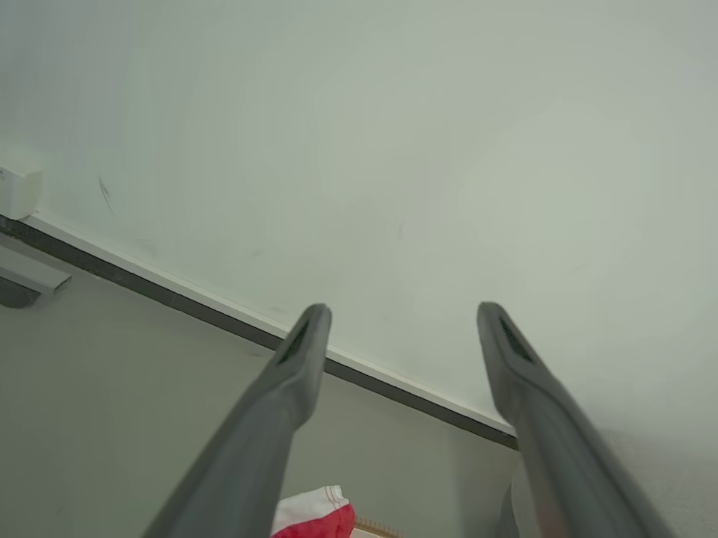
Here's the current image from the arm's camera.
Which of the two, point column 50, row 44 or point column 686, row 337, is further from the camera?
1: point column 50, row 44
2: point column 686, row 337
2: point column 686, row 337
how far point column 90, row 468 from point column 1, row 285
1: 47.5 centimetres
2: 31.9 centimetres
2: 31.9 centimetres
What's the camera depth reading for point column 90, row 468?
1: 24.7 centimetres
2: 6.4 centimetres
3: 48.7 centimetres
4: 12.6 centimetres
3: 48.7 centimetres
